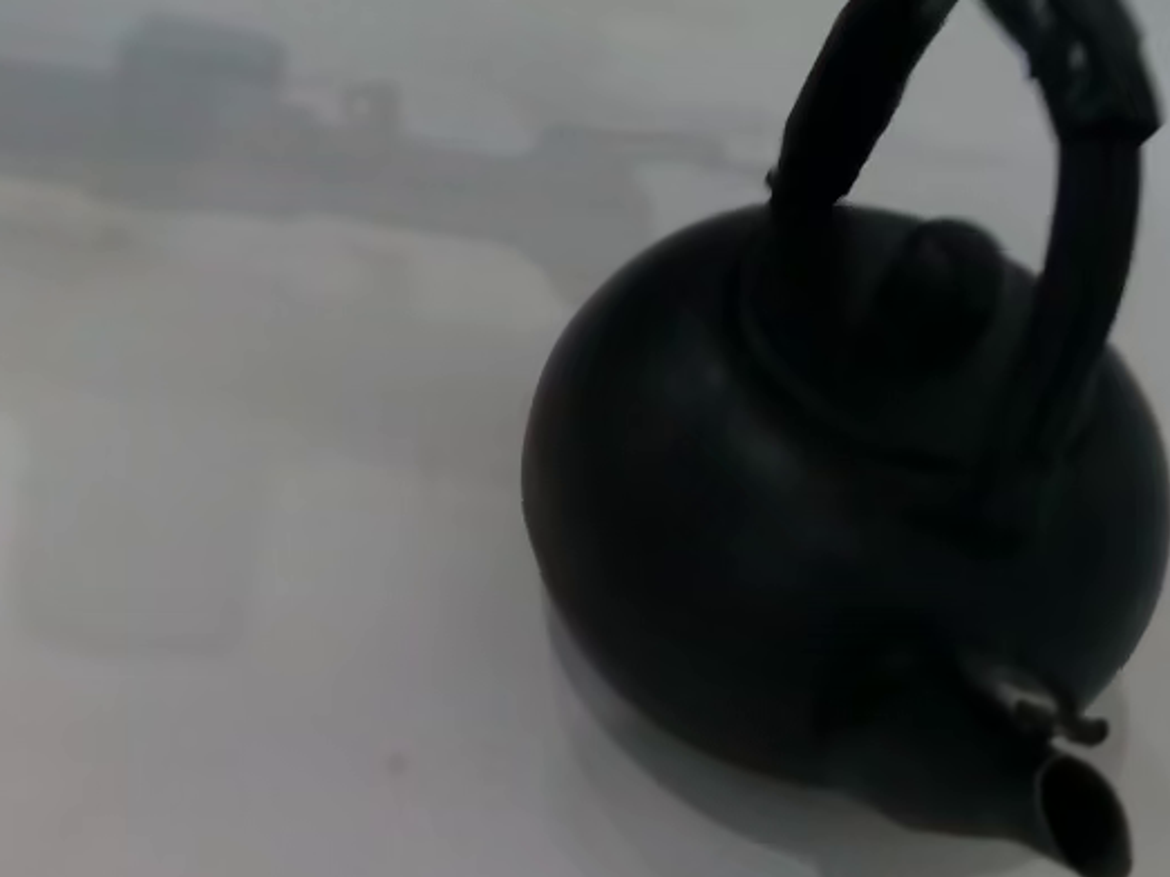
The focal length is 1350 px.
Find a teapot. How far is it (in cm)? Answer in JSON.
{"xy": [848, 482], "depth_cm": 23.9}
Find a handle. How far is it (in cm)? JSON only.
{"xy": [1083, 200], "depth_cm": 20.6}
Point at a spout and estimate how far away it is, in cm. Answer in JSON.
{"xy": [1079, 811], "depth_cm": 19.5}
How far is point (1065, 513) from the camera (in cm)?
24.3
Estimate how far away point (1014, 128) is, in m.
0.480
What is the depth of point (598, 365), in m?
0.272
